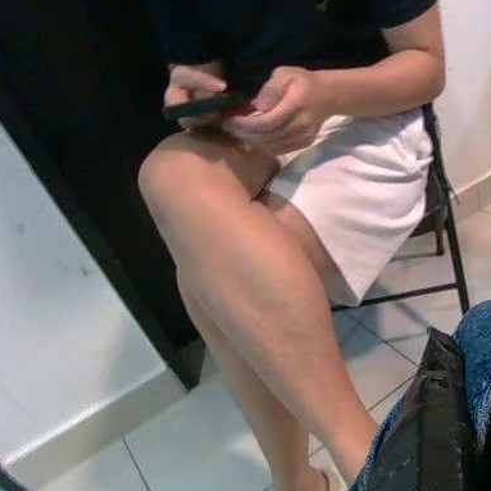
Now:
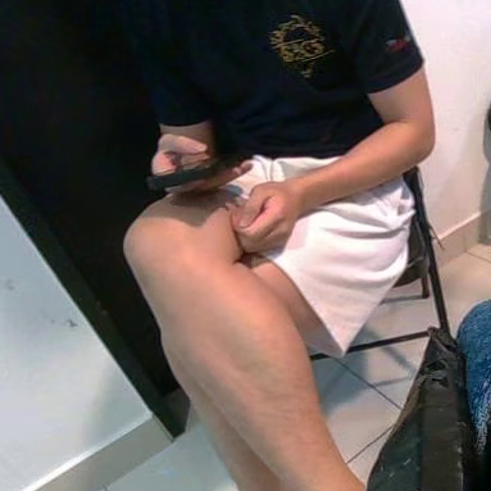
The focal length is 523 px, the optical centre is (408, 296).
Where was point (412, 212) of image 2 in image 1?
[430, 158]
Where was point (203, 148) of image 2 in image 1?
[215, 84]
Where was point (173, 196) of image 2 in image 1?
[188, 131]
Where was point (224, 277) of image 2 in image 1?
[242, 215]
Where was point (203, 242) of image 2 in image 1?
[219, 178]
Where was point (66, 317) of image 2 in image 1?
[79, 265]
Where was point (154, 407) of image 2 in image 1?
[169, 358]
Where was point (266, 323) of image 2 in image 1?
[284, 262]
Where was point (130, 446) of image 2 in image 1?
[145, 397]
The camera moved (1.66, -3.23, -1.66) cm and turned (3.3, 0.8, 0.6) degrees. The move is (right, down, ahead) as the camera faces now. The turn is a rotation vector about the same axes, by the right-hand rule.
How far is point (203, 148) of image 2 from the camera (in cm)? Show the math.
Same point in image 1: (215, 84)
Lens distortion: small
Corrected for the turn = (215, 84) rotated by (-3.3, -0.8, -0.6) degrees = (209, 119)
Parallax in y = 119 - 148 = -29 px
Pixels from centre = 119 - 296 = -177 px
Depth = (focal length × move down - pixels from centre × move ahead) / parallax = (523 × (-3.23) - (-177) × (-1.66)) / (-29) = (-1689.29 - 293.82) / (-29) = -1983.11 / (-29) = 68.4 cm
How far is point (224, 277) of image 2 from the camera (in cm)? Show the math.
Same point in image 1: (242, 215)
Lens distortion: small
Corrected for the turn = (242, 215) rotated by (-3.3, -0.8, -0.6) degrees = (234, 247)
Parallax in y = 247 - 277 = -30 px
Pixels from centre = 247 - 296 = -49 px
Depth = (focal length × move down - pixels from centre × move ahead) / parallax = (523 × (-3.23) - (-49) × (-1.66)) / (-30) = (-1689.29 - 81.34) / (-30) = -1770.63 / (-30) = 59.0 cm
